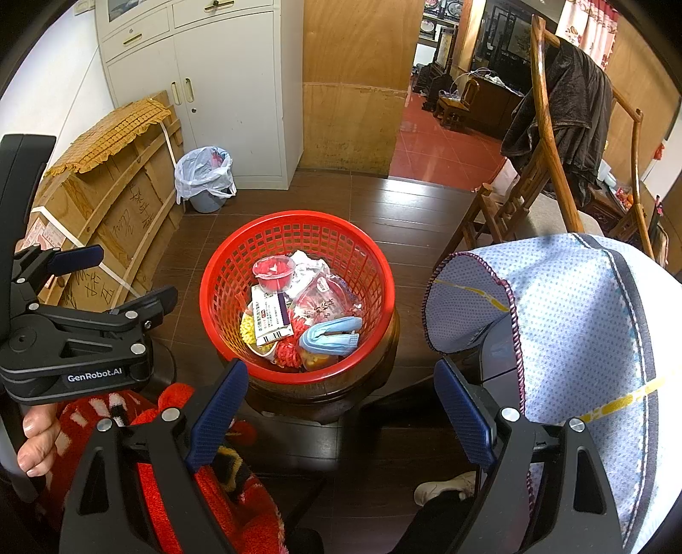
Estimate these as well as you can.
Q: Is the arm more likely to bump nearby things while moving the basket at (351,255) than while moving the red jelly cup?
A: Yes
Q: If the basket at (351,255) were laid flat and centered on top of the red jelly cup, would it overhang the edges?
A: Yes
